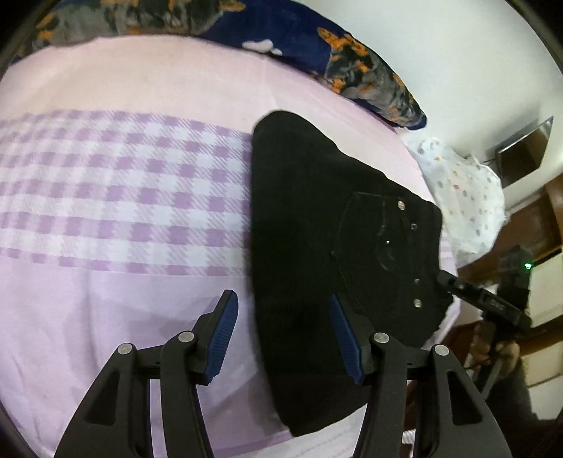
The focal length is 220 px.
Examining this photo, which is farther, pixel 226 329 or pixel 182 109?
pixel 182 109

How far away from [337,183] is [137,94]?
20.9cm

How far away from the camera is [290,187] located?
5.62 inches

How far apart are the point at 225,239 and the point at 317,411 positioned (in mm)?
136

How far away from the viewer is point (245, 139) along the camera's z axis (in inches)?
7.52

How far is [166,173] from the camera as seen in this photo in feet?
0.45

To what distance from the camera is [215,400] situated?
101 mm

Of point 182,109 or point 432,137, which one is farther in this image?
point 432,137

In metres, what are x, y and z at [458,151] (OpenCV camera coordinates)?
(0.952, -0.467, 0.807)

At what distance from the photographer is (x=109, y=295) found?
0.305ft

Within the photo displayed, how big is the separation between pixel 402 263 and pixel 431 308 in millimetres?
84

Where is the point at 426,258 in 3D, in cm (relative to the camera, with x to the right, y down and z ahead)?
(17.5, 2.4, 22.0)

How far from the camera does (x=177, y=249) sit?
126 mm

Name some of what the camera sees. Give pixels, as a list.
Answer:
- bed [116, 105]

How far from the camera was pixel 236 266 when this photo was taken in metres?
0.14

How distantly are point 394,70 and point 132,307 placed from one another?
745mm

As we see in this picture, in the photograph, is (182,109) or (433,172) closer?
(182,109)

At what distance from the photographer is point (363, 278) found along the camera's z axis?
155 mm
